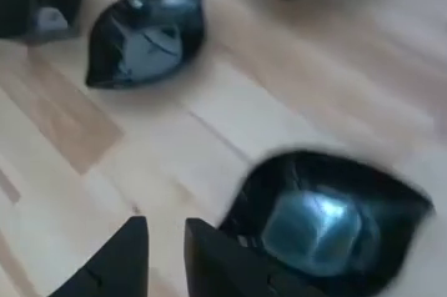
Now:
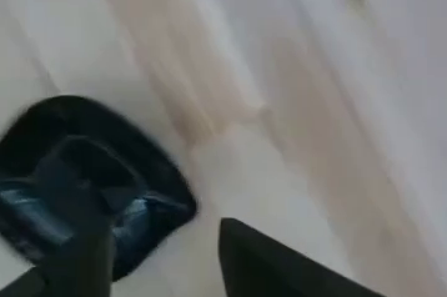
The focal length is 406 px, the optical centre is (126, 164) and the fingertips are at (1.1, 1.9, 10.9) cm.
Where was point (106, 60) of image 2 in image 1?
[292, 131]
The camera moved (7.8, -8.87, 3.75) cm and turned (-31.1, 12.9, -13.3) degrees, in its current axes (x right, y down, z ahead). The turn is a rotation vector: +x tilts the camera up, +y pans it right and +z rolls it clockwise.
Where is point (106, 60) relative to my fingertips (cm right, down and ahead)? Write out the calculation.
Same point in image 1: (292, 131)
Lens distortion: small
Corrected for the turn = (292, 131) rotated by (31.1, -12.9, 13.3) degrees = (243, -76)
Disparity in x = 243 - 106 = 137 px
Pixels from centre = 243 - 126 = 117 px
Depth = (focal length * move right - pixels from centre * move ahead) / disparity = (406 * 7.8 - 117 * 3.75) / 137 = (3166.8 - 438.75) / 137 = 2728.05 / 137 = 19.9 cm
Right of the camera = (x - centre x) * depth / focal length = (106 - 126) * 19.9 / 406 = -1.0 cm
Down from the camera = (y - centre y) * depth / focal length = (60 - 164) * 19.9 / 406 = -5.1 cm
From the fingertips = (right, down, depth) - fingertips = (-1.0, -5.1, 19.9) - (1.1, 1.9, 10.9) = (-2.1, -7.0, 9.0) cm
Between the fingers? no
